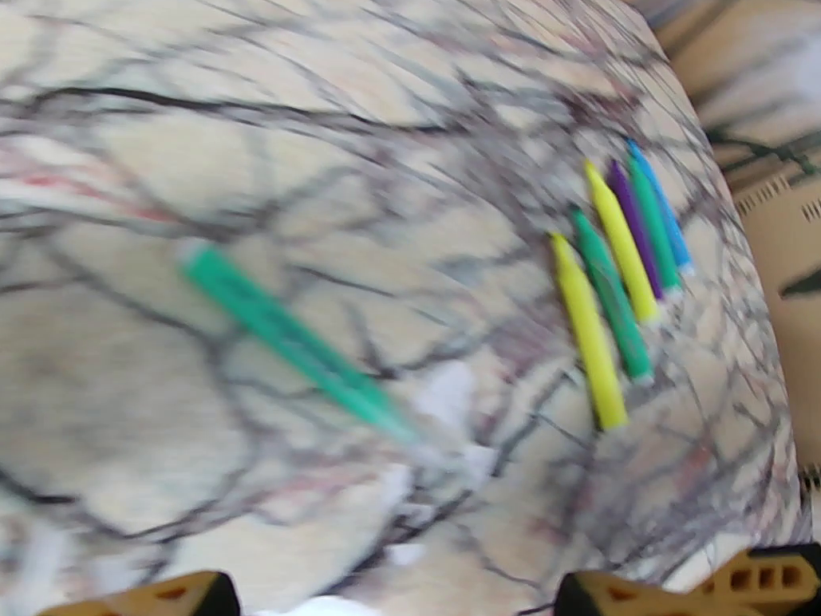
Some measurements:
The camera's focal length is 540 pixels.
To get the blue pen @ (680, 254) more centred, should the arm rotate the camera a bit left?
No
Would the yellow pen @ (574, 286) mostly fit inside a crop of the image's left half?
No
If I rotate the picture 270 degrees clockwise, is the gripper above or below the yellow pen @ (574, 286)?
Below
